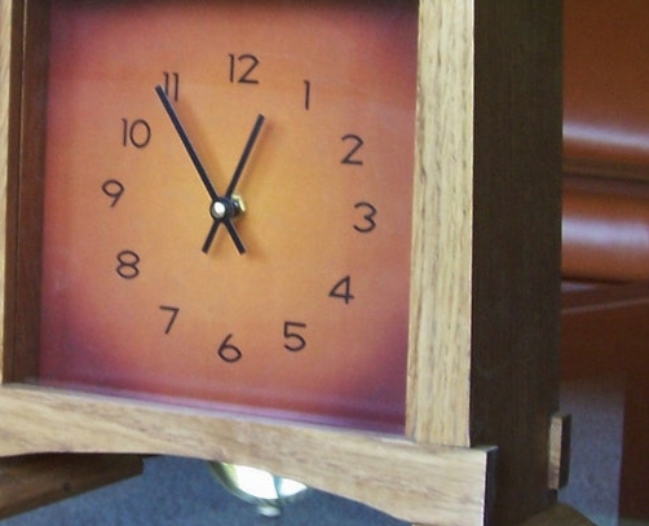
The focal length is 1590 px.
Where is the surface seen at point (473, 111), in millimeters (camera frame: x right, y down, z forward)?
(43, -44, 460)

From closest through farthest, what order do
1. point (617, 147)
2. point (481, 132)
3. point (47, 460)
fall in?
point (481, 132) → point (47, 460) → point (617, 147)

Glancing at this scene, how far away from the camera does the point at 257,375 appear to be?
502mm

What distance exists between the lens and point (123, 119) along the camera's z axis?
0.53 m

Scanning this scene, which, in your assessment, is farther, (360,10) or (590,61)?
(590,61)

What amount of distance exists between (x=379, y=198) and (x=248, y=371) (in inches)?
2.8

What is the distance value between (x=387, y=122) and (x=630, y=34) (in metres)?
2.02

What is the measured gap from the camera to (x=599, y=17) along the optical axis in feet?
8.04

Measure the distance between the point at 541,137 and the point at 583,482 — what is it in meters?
0.17

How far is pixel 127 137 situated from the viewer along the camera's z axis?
0.53m

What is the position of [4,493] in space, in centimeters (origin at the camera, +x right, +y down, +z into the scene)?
(-11, 8, 53)

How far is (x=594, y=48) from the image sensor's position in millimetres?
2436

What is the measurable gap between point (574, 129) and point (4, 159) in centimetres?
194

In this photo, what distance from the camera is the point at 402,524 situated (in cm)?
54

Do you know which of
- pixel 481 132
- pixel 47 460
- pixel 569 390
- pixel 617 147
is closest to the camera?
pixel 481 132

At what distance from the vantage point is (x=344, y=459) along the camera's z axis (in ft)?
1.55

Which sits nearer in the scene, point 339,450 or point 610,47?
point 339,450

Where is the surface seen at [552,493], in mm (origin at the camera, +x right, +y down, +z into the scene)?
(74, 75, 522)

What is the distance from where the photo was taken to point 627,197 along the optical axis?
218 cm

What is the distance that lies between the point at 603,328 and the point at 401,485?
66 cm

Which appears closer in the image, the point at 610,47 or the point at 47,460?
the point at 47,460

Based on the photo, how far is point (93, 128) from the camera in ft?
1.75

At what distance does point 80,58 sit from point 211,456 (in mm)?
146
